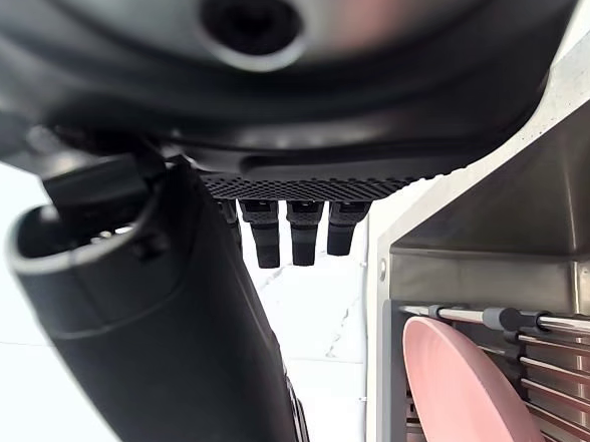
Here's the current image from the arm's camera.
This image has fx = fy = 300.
1. I need to know: is pixel column 135, row 135 over 0.03m from the camera?
Yes.
2. Pixel column 490, row 316 is how far from the camera (meters)?
Roughly 0.244m.
3. Which of pixel column 333, row 316 and pixel column 223, row 234 is at the front, depth-wise?
Pixel column 223, row 234.
4. From the viewpoint of this shot, is pixel column 80, row 214 under 0.086m away?
Yes.
